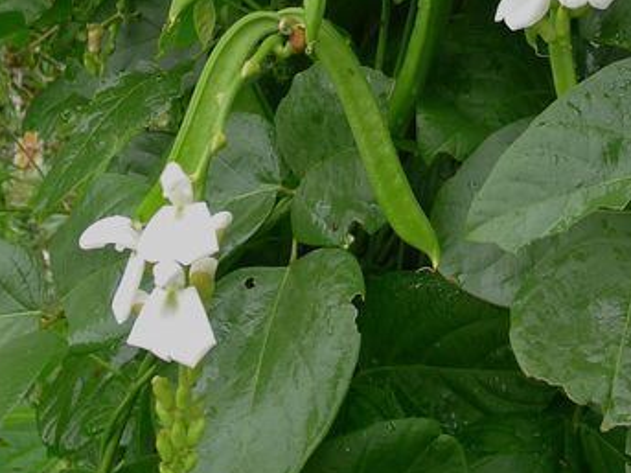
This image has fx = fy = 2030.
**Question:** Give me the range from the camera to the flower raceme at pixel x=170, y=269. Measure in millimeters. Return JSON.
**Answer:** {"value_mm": 754}

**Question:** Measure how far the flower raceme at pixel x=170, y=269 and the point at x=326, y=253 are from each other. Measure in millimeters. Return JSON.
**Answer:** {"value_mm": 111}

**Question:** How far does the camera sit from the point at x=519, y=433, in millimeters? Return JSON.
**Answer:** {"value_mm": 908}

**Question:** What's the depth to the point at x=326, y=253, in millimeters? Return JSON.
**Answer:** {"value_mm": 853}

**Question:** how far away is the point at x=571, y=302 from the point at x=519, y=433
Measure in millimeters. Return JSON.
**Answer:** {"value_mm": 131}

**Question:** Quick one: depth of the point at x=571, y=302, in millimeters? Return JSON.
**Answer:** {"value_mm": 800}

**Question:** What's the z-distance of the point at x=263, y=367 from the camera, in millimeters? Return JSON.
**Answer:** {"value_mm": 823}

